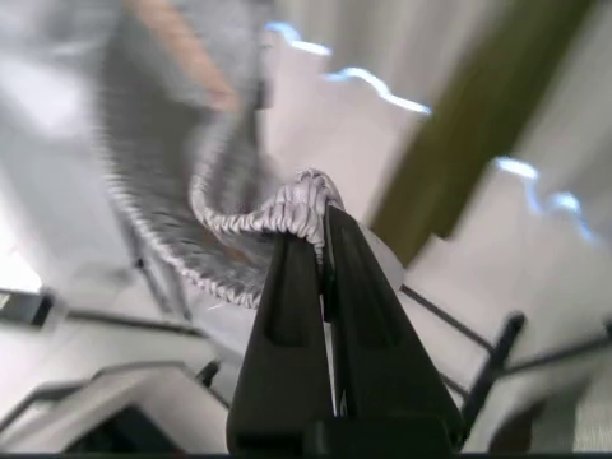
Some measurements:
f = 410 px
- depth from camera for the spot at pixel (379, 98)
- 147.2 cm.
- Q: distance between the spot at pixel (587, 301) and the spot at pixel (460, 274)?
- 36.6 cm.
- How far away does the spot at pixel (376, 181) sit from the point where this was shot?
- 130.2 cm.
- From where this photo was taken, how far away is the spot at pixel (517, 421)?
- 95.0 cm.
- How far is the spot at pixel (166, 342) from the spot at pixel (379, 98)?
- 106.6 cm.
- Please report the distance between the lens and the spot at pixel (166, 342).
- 103.3 cm.
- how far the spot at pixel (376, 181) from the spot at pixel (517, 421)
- 72.9 cm.
